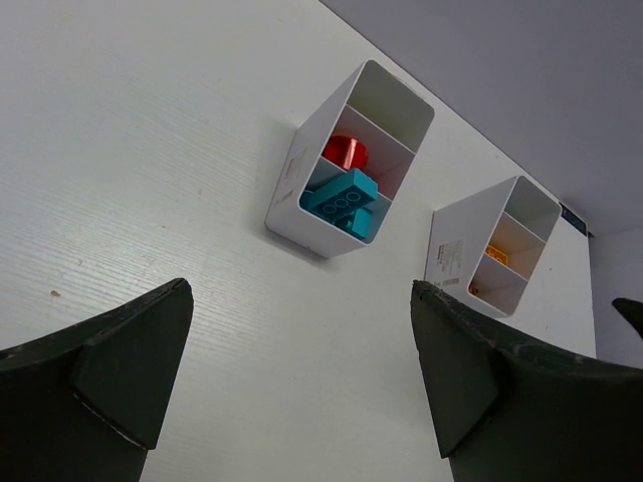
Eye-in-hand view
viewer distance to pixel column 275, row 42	49.0 cm
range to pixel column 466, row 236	49.8 cm
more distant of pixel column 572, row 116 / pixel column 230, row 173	pixel column 572, row 116
